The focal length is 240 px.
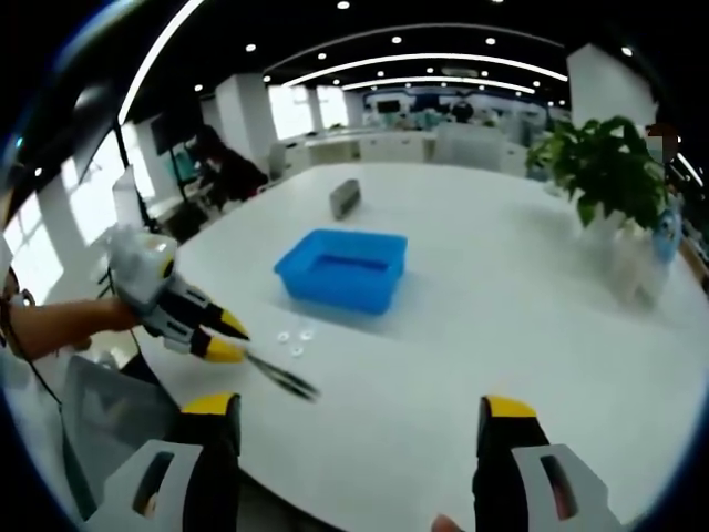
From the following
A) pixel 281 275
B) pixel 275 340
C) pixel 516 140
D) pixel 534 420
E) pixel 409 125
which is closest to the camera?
pixel 534 420

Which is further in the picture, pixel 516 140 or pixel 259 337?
pixel 516 140

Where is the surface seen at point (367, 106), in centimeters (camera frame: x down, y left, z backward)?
(-436.7, -24.4, -463.9)

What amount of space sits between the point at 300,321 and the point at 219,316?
0.109 metres

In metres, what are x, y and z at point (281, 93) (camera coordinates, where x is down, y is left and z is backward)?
(-4.106, 1.639, -3.670)

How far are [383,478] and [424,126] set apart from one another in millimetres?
5525

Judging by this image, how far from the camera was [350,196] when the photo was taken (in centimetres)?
54.6

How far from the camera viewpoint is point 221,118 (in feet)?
8.882

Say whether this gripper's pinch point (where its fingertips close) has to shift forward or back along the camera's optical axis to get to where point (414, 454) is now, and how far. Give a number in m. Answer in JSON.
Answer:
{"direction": "forward", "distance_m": 0.038}

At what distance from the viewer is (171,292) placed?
20.8cm

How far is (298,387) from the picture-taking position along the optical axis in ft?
0.763

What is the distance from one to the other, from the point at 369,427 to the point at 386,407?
2.6cm

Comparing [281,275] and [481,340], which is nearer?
[481,340]

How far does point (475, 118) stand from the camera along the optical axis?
11.620ft

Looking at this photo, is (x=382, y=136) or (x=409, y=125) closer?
(x=382, y=136)

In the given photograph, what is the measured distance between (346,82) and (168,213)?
544.3cm

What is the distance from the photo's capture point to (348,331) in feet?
0.938

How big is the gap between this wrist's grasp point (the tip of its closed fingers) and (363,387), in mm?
111

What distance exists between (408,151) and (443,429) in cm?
269.5

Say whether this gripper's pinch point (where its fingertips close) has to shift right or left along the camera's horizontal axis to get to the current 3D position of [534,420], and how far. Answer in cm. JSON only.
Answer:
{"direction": "right", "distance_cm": 6.7}

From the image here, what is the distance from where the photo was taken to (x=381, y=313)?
29.6cm

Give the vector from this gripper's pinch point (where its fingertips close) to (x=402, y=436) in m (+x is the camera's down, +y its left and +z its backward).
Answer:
(0.079, -0.037, -0.054)

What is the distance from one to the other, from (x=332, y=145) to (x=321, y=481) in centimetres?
376.0

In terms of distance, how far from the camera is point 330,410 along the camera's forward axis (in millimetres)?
209

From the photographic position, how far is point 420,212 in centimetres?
53.0

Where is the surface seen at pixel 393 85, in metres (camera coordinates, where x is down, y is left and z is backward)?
(-4.583, -0.848, -3.990)

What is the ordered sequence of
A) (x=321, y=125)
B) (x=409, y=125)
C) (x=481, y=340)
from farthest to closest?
1. (x=321, y=125)
2. (x=409, y=125)
3. (x=481, y=340)
